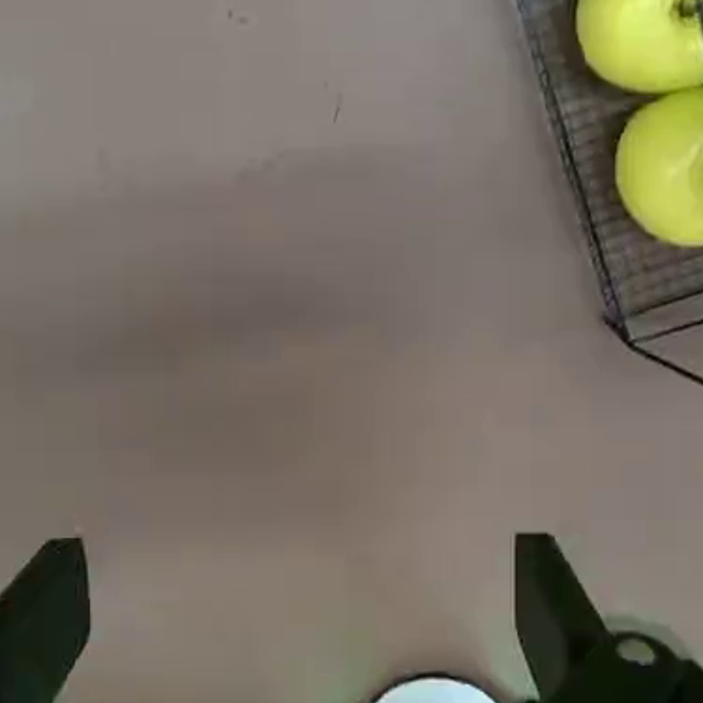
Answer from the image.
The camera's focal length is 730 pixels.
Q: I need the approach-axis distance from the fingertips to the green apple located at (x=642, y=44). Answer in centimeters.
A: Approx. 31.9 centimeters
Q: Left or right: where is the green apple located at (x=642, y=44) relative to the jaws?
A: Right
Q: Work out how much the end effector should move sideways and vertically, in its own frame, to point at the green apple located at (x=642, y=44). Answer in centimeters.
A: 19.2 centimeters right; 17.1 centimeters up
